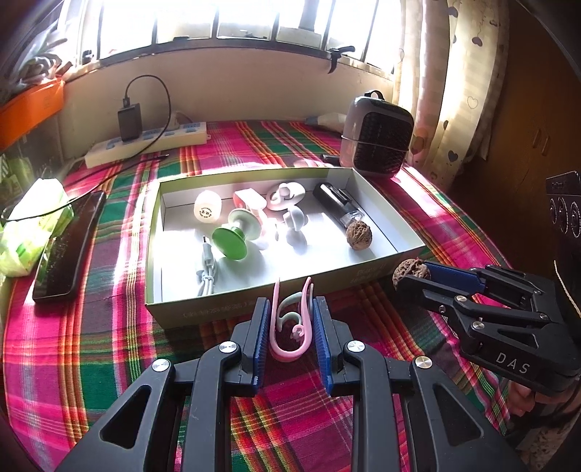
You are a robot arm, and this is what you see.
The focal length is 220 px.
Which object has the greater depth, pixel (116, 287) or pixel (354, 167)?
pixel (354, 167)
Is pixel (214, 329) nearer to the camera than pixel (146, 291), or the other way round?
pixel (146, 291)
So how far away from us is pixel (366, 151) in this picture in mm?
around 310 mm
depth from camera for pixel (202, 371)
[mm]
around 64 mm
